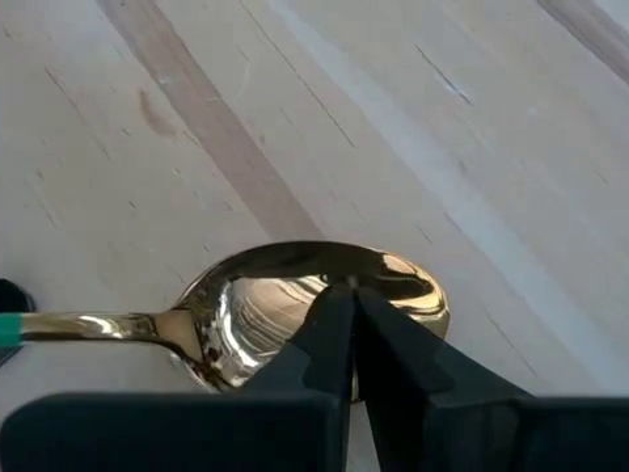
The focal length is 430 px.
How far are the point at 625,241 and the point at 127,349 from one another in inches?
5.17

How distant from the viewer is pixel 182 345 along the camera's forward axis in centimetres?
9.8

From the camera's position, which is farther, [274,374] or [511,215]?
[511,215]

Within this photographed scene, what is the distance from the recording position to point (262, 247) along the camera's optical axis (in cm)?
10.2

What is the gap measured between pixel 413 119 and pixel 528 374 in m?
0.073

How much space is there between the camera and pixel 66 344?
0.338ft

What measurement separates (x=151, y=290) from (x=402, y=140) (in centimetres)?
7.8

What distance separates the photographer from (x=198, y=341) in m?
0.098

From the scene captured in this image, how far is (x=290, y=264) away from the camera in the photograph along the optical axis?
0.101 meters

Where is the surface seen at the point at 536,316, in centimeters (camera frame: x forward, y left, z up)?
(10.8, -5.7, -2.1)

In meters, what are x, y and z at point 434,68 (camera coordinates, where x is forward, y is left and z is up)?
(0.125, -0.035, 0.049)

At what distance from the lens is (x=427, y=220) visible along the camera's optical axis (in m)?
0.114

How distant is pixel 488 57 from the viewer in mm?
126

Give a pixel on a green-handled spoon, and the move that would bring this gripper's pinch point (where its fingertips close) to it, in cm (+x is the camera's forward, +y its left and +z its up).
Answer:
(290,308), offset (-0.9, 1.6, 0.1)

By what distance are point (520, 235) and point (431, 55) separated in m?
0.058

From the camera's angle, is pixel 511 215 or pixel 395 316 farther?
pixel 511 215

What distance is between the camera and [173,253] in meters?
0.111

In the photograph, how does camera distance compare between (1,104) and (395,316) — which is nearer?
(395,316)
